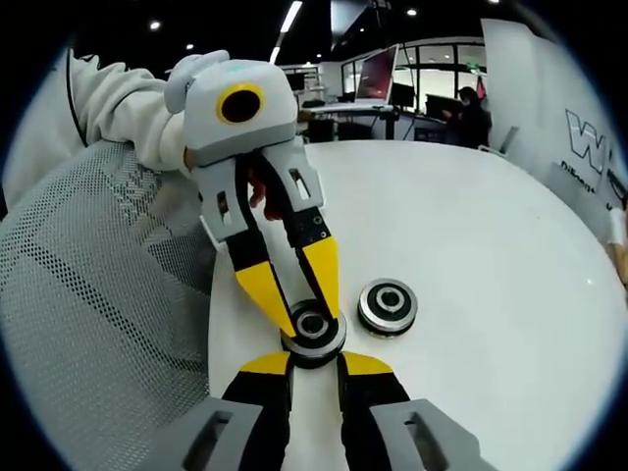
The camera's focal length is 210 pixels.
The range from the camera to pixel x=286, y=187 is 5.2 in.
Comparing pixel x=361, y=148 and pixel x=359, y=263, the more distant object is pixel x=361, y=148.
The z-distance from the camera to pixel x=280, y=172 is 5.2 in.
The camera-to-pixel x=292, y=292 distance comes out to 6.5 in.
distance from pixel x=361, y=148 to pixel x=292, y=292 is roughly 17.2 in
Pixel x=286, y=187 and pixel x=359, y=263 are 3.7 in apart.
